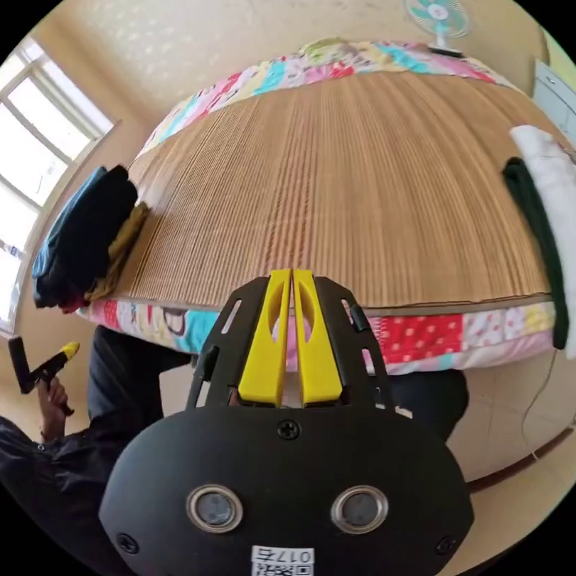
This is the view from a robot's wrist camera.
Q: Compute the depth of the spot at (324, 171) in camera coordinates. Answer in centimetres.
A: about 33.4 cm
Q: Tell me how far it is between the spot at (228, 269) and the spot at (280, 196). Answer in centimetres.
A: about 16.5 cm
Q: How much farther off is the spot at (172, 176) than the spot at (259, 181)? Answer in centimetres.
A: about 16.8 cm
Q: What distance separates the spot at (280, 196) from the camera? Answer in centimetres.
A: about 34.7 cm
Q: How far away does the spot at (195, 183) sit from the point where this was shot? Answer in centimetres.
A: about 46.7 cm
